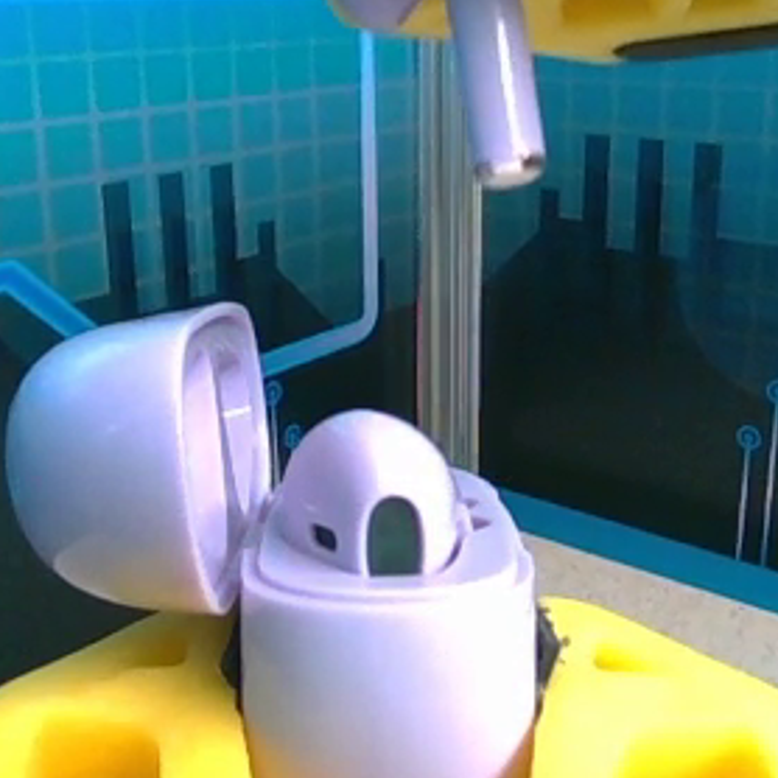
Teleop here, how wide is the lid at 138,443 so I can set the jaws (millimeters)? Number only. 19
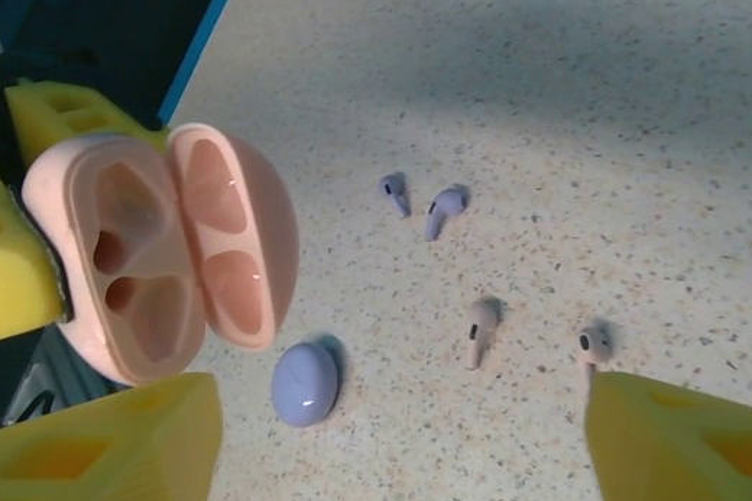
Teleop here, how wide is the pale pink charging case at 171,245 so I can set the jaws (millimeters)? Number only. 41
